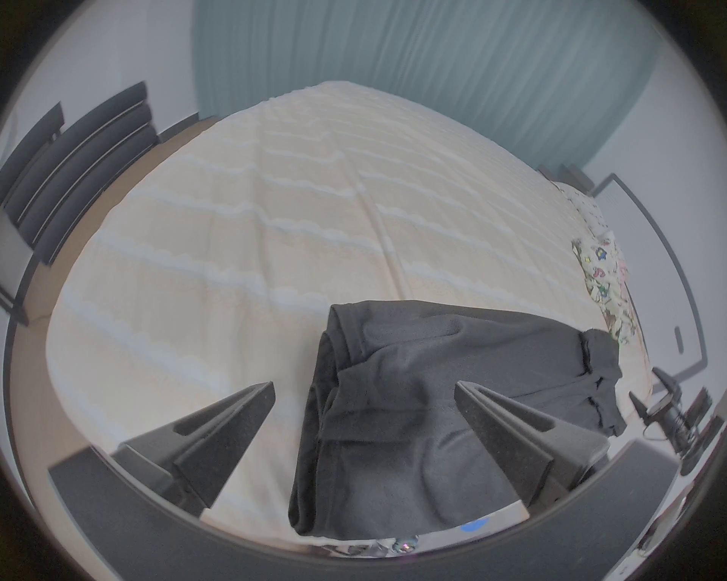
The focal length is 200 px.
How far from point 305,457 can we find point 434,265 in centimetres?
20.9

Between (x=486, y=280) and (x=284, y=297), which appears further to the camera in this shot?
(x=486, y=280)

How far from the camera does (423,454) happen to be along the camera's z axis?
4.26 inches

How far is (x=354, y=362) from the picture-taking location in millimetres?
130

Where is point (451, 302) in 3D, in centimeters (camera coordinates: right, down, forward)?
(9.2, 1.2, 19.4)

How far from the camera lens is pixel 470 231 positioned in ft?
0.87

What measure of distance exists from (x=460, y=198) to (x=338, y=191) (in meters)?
0.22

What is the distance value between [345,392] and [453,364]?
8.8 centimetres

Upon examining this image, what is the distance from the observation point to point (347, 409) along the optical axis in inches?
4.51

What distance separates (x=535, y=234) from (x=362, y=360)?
485 millimetres

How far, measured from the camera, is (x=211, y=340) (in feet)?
0.39

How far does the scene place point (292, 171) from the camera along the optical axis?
0.24 m

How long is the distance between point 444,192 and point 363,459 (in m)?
0.36

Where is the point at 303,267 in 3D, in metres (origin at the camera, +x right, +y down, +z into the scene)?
(-0.052, -0.020, 0.170)

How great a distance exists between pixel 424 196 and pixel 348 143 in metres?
0.18

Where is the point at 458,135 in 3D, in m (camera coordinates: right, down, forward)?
(0.379, -0.614, 0.605)

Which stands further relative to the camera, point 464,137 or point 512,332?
point 464,137

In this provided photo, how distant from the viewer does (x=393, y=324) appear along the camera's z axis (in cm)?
15.1

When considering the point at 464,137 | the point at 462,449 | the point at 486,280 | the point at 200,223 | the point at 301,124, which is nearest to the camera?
the point at 462,449

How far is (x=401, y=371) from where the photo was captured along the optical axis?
133mm

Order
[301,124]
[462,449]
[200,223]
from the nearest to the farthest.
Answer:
[462,449], [200,223], [301,124]

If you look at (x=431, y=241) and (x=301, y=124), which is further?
(x=301, y=124)

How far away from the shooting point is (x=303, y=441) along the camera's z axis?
105 millimetres
